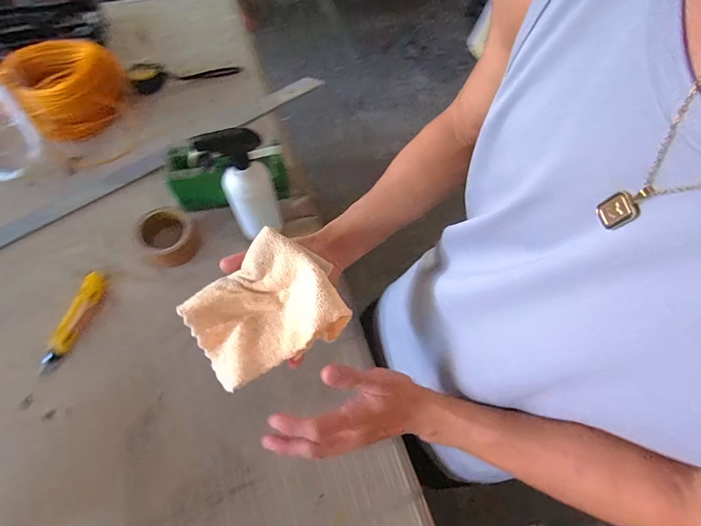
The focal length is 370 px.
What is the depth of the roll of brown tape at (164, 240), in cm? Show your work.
Edges: (135, 237), (201, 237)
Actual size ≈ 11.5 cm
Size in pixels = 201 - 135 = 66 px
Depth = focal length × actual size / size in pixels = 370 × 11.5 / 66 = 64.5 cm
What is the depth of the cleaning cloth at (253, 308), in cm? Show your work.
Edges: (197, 345), (330, 263)
Actual size ≈ 15.1 cm
Size in pixels = √((330 - 197)² + (345 - 263)²) = 156 px
Depth = focal length × actual size / size in pixels = 370 × 15.1 / 156 = 35.8 cm
